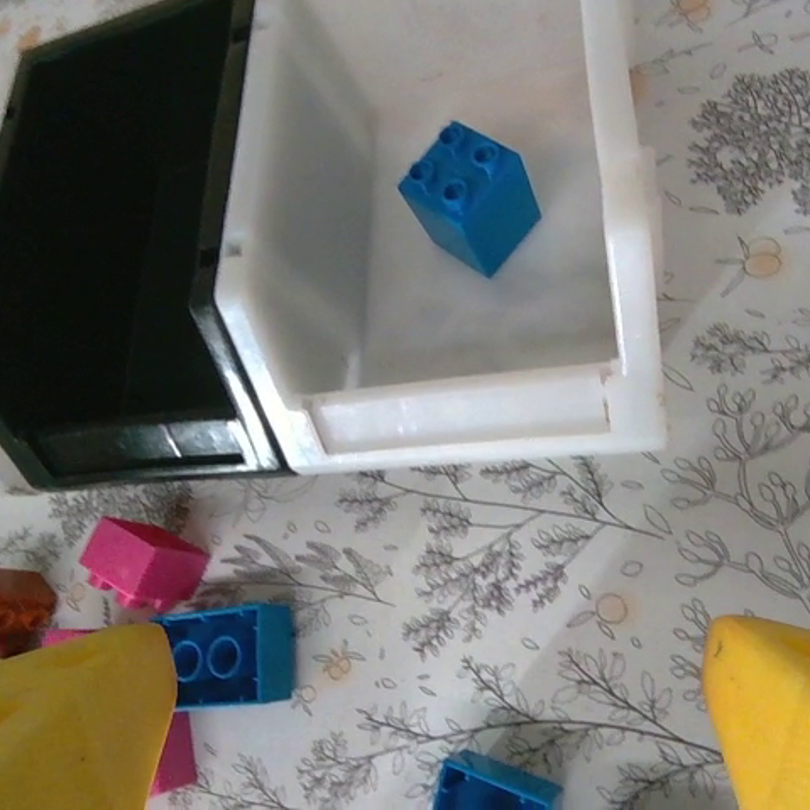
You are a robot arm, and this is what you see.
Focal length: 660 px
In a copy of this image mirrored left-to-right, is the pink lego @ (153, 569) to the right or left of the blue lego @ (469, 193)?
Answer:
Right
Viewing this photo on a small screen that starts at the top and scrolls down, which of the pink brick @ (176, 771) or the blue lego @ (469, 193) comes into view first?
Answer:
The blue lego
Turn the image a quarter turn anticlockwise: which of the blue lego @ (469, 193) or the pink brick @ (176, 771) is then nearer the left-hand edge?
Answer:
The blue lego
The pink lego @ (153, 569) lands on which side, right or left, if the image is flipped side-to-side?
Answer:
Right
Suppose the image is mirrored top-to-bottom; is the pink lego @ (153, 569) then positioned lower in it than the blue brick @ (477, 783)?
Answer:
Yes
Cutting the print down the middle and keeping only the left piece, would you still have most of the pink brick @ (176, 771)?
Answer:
Yes
